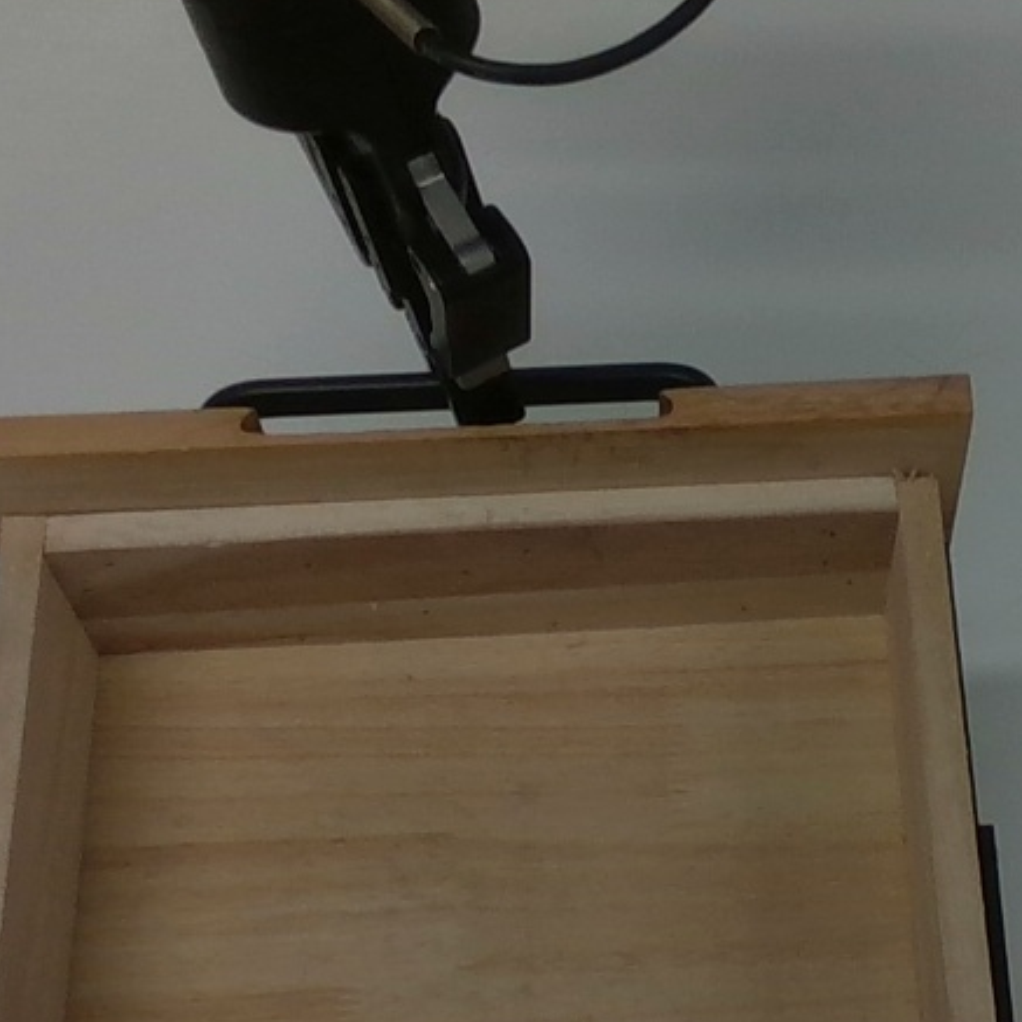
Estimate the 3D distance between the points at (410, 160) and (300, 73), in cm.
3.8
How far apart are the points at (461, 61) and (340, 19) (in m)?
0.04
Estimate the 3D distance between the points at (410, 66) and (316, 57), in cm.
2.5
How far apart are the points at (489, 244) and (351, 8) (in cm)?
7.1
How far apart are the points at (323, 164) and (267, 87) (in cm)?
5.7
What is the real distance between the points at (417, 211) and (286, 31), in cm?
6.0
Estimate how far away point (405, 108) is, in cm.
55.6
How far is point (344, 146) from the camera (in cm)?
59.7
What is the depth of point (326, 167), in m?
0.61
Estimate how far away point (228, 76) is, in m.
0.55
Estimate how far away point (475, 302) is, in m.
0.58
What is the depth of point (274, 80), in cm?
54.5
